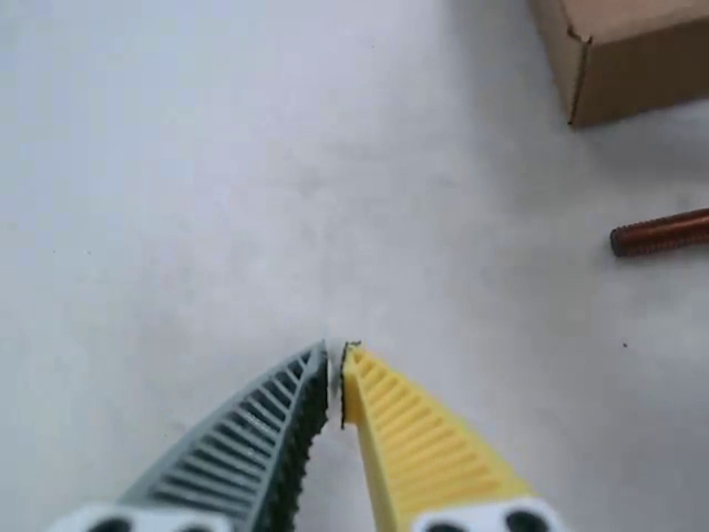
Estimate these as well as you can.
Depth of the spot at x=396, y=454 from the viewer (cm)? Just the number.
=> 9.3
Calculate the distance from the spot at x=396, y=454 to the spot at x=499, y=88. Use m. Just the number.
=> 0.144
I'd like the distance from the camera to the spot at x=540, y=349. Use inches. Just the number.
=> 5.9
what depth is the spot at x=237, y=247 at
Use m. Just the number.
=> 0.195
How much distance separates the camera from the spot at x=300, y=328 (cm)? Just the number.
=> 17.5
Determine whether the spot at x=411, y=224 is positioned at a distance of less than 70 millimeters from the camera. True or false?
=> False.
